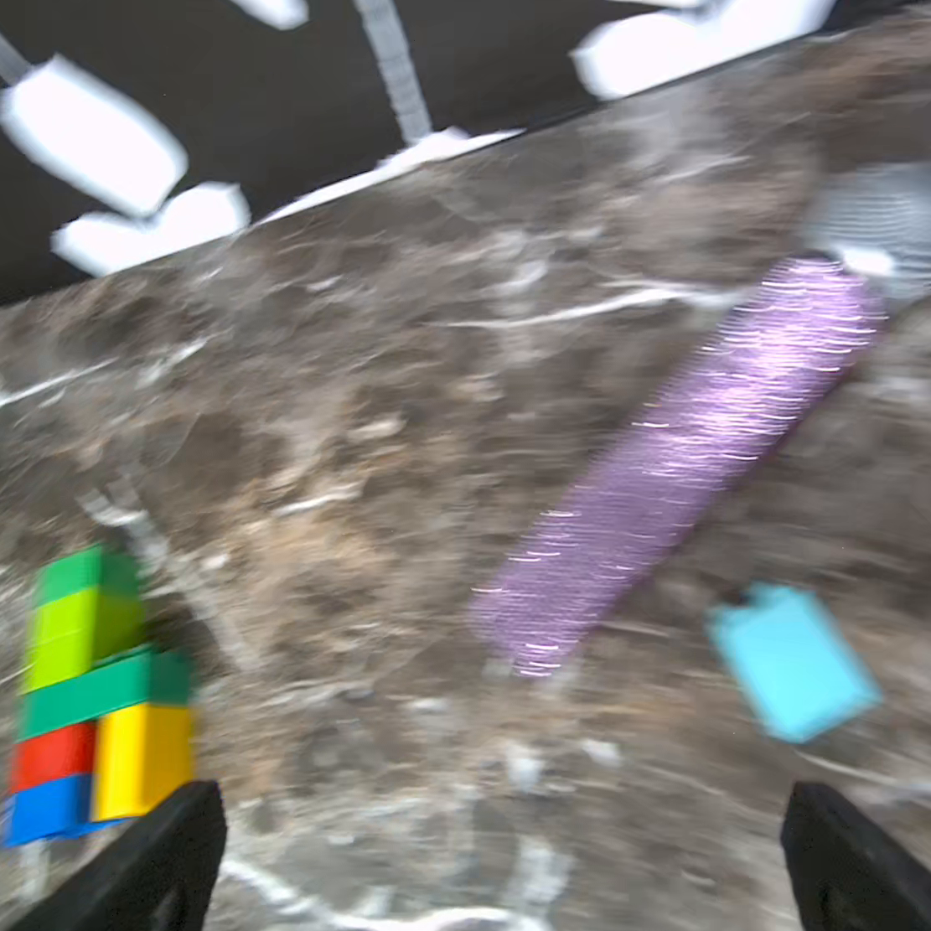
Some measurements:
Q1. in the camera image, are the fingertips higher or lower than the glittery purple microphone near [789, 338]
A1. Lower

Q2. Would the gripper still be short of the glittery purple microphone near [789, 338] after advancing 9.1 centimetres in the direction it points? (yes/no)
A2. Yes

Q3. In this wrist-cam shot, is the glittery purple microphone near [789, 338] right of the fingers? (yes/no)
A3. Yes

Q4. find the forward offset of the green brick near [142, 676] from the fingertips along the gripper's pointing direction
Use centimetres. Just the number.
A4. 11.8

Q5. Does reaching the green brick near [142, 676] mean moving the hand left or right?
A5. left

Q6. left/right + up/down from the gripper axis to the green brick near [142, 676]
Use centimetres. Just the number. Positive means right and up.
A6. (-15.5, -8.9)

